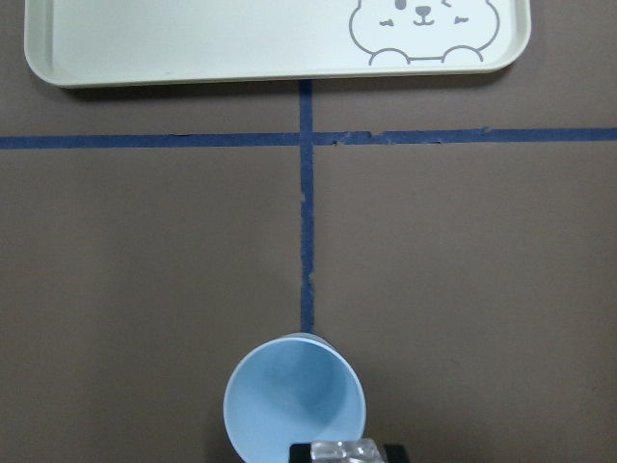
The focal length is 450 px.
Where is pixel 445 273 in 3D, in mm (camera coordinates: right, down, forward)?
(100, 32, 326)

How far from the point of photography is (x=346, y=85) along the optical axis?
13.31 inches

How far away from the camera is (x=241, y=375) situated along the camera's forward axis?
256 mm

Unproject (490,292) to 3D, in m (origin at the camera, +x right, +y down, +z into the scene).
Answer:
(0.131, 0.046, 0.324)

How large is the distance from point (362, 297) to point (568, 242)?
154mm

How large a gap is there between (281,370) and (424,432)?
4.40 inches

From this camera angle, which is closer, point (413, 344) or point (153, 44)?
point (413, 344)

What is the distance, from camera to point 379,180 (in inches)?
13.08

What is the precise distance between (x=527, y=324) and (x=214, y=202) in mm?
246

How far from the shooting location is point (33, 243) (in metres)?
0.339

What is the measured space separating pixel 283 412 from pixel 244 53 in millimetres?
264

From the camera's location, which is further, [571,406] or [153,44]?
[153,44]

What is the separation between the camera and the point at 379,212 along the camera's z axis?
1.085 feet

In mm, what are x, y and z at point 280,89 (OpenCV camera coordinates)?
(-23, -107, 340)

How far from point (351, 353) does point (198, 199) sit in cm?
16.2

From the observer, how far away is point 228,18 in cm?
34.5

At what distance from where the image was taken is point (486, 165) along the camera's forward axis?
33.0cm

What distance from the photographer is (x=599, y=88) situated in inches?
13.01

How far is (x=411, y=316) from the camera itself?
12.78 inches

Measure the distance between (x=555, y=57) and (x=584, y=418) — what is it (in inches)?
10.39
